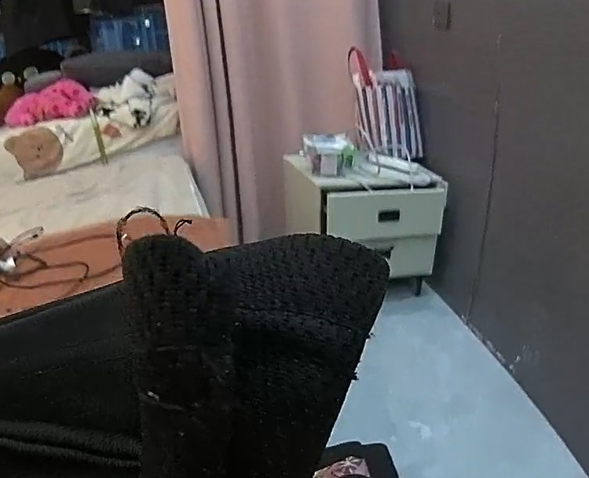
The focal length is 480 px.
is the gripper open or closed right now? Can't tell, no gripper jaws are clearly visible in this view.
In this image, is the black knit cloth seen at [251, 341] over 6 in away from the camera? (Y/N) N.
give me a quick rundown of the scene It's a bedroom with a pale bed on the left, a pink curtain in the middle and a dark wall on the right. A light-colored drawer cabinet with items on top stands by the wall on a pale floor. Black textured fabric fills much of the foreground.
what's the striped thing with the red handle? A striped bag
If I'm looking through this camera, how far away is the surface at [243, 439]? 2.4 in.
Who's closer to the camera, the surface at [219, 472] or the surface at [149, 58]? The surface at [219, 472].
